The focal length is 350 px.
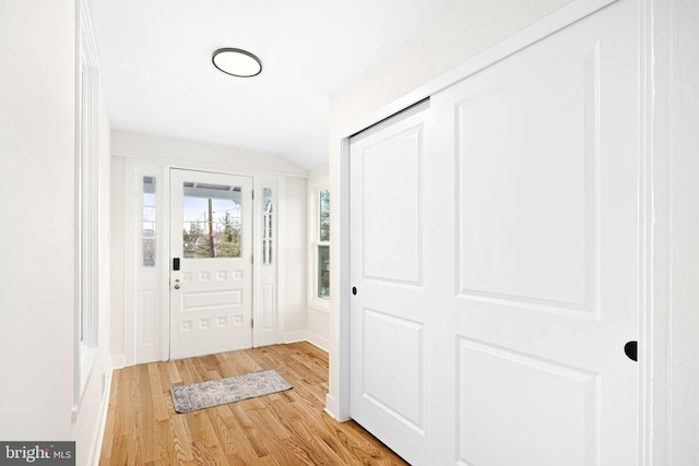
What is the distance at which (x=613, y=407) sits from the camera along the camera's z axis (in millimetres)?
1138

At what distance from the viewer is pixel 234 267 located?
4148mm

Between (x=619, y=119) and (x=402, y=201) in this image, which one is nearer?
(x=619, y=119)

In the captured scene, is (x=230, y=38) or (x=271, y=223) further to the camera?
(x=271, y=223)

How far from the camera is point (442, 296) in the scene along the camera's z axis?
1.74m

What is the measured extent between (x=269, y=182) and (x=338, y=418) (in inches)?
112

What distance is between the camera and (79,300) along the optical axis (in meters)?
1.44

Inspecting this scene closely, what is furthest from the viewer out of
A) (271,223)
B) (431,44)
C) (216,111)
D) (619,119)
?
(271,223)

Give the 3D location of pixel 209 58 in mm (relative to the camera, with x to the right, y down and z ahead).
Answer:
(-881, -1097, 2225)

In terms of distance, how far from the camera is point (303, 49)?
2.14 meters

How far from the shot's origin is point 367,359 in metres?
2.34

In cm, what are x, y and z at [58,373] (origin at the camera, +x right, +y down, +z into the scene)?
(-88, 43, 107)

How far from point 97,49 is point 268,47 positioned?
995 mm

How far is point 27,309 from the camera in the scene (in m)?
0.80

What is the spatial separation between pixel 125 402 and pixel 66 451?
77.6 inches

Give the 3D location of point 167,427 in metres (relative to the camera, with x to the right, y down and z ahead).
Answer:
(-1.22, 1.31, 2.38)

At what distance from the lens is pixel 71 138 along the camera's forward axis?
130cm

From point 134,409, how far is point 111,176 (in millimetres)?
2246

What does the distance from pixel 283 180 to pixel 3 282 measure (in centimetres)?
387

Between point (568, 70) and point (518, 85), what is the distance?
0.19 m

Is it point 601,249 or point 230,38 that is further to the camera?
point 230,38

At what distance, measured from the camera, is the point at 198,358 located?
382 cm

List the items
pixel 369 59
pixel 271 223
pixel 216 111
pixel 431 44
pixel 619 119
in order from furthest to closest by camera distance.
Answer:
1. pixel 271 223
2. pixel 216 111
3. pixel 369 59
4. pixel 431 44
5. pixel 619 119
